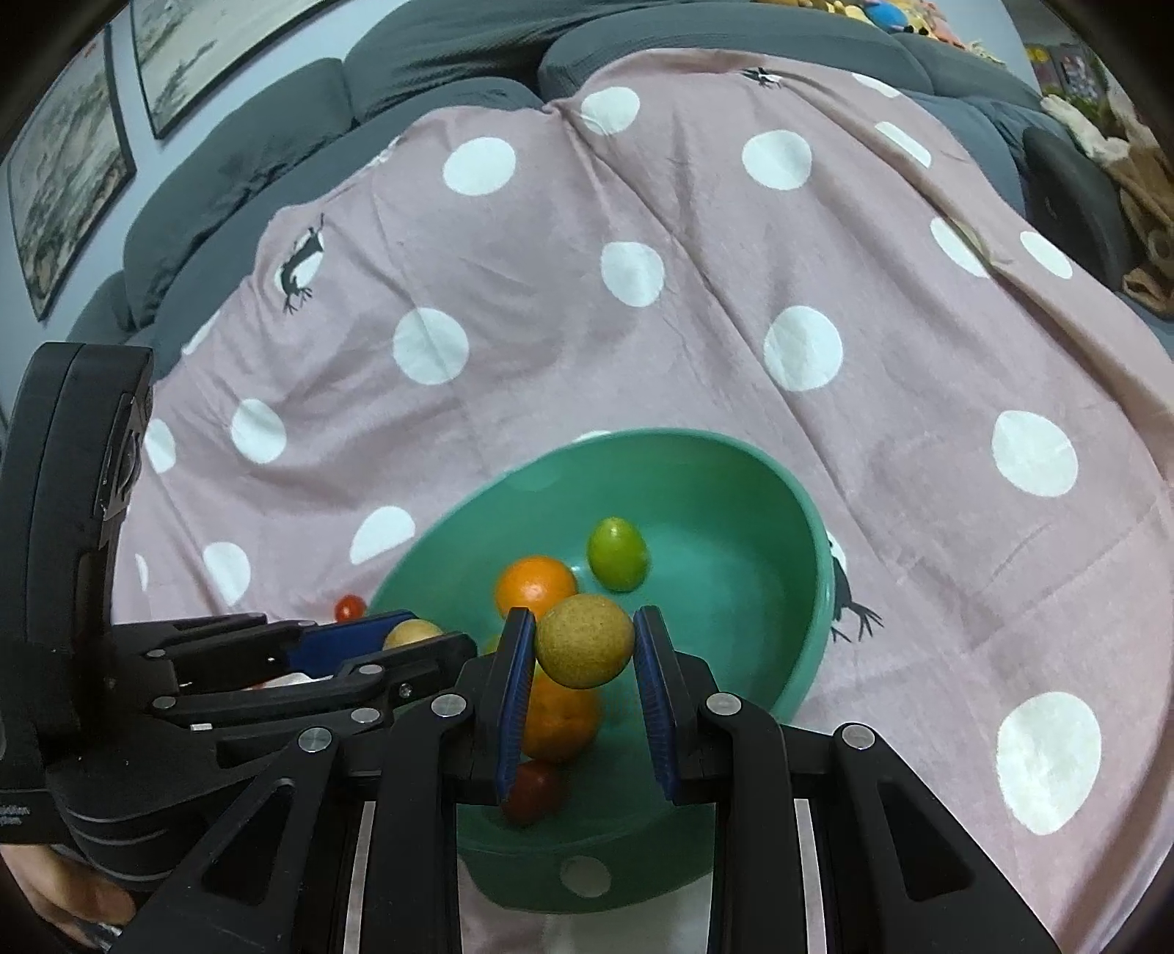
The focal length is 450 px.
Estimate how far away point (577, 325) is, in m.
0.381
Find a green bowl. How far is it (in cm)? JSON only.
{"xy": [739, 581], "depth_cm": 21.5}
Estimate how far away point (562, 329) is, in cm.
38.1
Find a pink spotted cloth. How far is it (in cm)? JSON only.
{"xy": [690, 243], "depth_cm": 34.6}
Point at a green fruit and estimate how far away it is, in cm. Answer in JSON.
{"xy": [617, 555], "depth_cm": 23.4}
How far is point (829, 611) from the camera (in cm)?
10.8
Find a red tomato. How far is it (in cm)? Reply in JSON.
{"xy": [540, 787], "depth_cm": 15.7}
